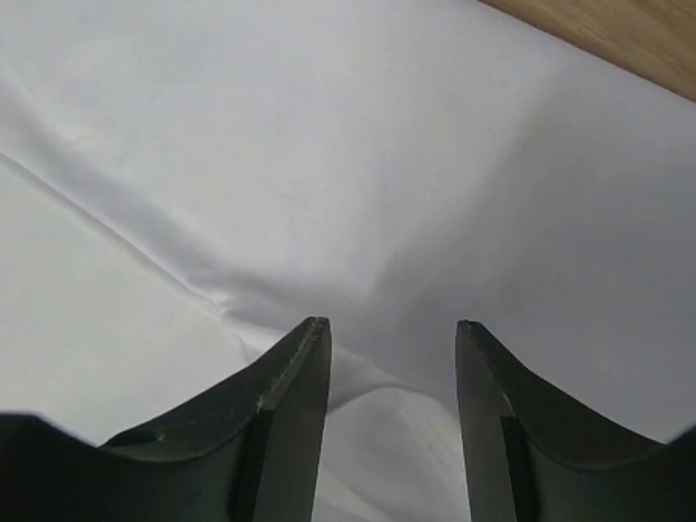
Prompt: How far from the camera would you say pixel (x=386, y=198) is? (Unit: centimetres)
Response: 17cm

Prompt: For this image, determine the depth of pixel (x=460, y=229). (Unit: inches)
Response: 6in

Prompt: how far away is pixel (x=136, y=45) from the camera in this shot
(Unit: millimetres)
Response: 197mm

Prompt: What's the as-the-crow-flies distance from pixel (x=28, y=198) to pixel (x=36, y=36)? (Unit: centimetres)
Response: 6cm

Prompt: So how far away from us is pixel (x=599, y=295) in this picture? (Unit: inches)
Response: 6in

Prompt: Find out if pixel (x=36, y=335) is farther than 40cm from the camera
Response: no

